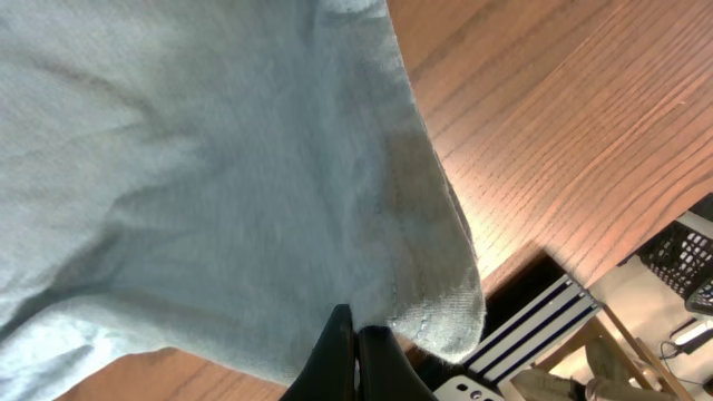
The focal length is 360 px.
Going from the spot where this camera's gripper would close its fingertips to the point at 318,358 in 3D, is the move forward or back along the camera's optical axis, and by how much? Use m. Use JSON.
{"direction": "back", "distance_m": 0.029}

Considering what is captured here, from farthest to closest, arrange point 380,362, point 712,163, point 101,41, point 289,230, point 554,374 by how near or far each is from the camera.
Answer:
1. point 554,374
2. point 712,163
3. point 289,230
4. point 101,41
5. point 380,362

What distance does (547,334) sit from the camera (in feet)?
0.891

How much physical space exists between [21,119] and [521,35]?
0.798ft

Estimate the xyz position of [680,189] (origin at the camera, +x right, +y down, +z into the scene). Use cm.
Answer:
(23.1, -0.6, 25.3)

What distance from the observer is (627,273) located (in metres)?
1.402

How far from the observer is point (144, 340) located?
8.67 inches

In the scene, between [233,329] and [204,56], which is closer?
[204,56]

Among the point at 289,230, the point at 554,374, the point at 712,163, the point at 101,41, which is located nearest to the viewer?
the point at 101,41

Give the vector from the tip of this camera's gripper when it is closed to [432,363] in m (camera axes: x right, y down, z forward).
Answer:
(0.063, 0.095, 0.190)

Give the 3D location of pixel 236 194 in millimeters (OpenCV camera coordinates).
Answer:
(-63, -2, 195)

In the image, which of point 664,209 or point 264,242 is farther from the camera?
point 664,209

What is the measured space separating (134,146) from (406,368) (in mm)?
174

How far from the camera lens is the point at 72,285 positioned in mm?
204

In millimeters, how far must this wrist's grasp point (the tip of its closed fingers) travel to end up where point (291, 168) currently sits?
112

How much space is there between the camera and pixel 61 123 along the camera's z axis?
0.546 ft

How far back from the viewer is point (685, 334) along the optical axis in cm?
163.9

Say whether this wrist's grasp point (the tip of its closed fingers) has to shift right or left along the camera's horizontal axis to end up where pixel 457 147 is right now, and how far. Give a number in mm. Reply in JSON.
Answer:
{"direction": "right", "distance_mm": 60}

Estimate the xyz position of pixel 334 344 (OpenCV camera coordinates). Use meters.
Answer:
(-0.004, 0.028, 0.070)

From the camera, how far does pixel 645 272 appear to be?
1.415 metres

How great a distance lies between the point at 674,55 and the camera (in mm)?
204

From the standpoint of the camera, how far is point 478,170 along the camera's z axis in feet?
0.714

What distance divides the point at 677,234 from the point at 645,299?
32.8 cm

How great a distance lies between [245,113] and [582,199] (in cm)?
22.1

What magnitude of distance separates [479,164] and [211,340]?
0.190m

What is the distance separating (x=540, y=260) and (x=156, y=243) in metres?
0.254
